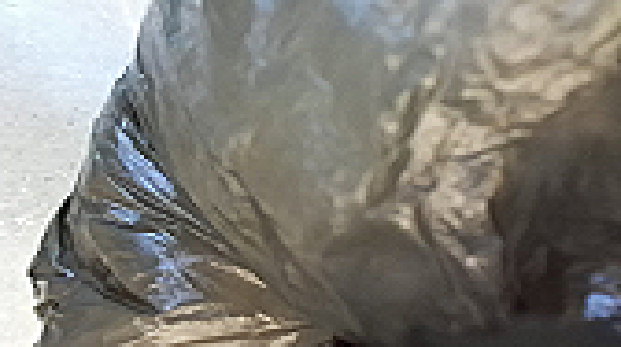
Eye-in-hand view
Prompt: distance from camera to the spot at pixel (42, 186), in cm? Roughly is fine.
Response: 40 centimeters

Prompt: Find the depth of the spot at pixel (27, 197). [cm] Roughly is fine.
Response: 39 centimeters

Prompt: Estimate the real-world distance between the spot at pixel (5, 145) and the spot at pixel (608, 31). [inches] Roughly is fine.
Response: 22 inches

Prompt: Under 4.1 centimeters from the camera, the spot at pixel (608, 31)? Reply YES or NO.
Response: NO

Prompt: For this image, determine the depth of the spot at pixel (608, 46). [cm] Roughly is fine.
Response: 7 centimeters

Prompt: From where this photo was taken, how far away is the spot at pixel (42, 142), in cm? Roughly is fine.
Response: 43 centimeters

